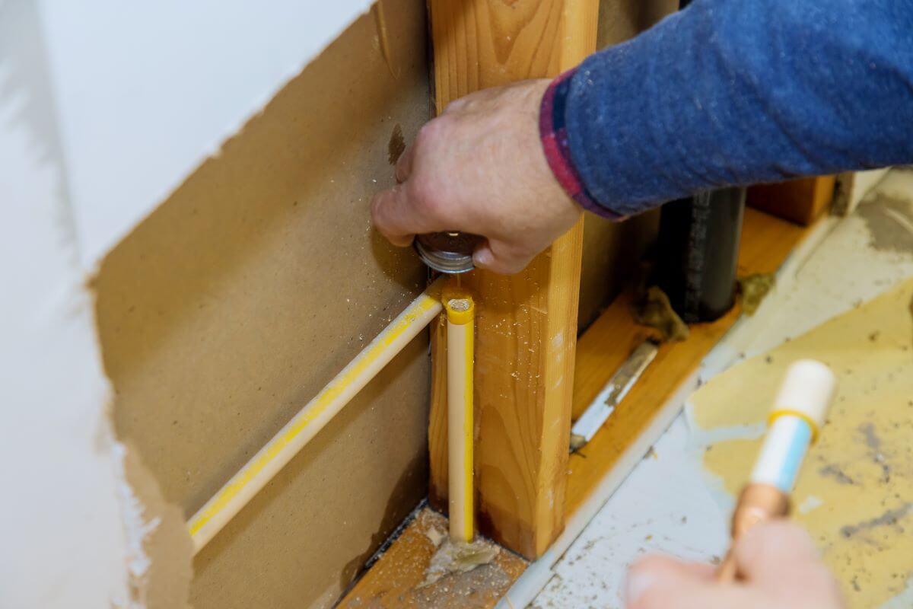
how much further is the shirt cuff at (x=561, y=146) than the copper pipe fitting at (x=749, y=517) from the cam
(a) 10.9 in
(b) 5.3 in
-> b
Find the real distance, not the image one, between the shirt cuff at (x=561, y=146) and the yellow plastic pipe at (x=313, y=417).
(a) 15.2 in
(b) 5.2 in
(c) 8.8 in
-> c
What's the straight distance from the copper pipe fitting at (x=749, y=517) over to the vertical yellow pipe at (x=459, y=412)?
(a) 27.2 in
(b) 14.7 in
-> b
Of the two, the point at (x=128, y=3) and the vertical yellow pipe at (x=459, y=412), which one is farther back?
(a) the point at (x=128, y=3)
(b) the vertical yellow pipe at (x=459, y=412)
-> b
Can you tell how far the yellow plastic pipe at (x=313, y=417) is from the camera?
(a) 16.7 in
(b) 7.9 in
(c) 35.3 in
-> c
